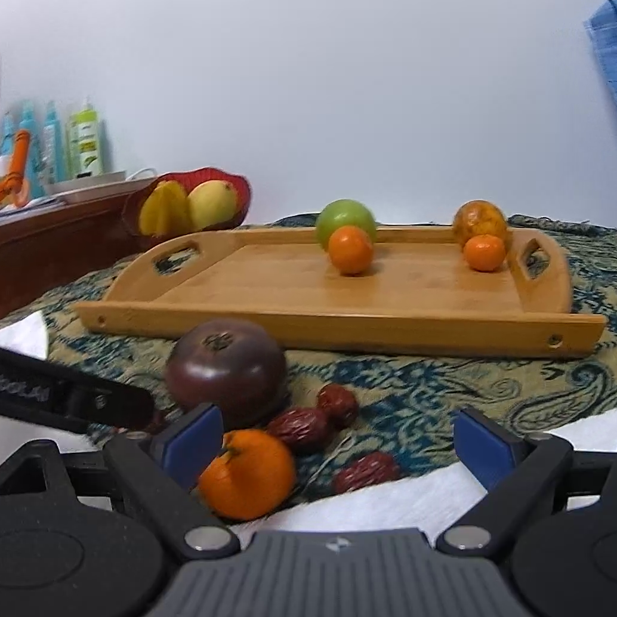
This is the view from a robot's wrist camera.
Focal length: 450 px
Check whether the width of the big orange at (349, 244) is under 2 cm. Yes or no? Answer: no
What is the distance between the camera and the big orange at (349, 244)? (Unit: centimeters) Roughly is fine. Tell me briefly. Answer: Estimated at 37 cm.
distance from camera to the wrinkled red date at (376, 468)? (Unit: centimeters) Roughly is fine. Tell me briefly. Answer: Looks like 17 cm.
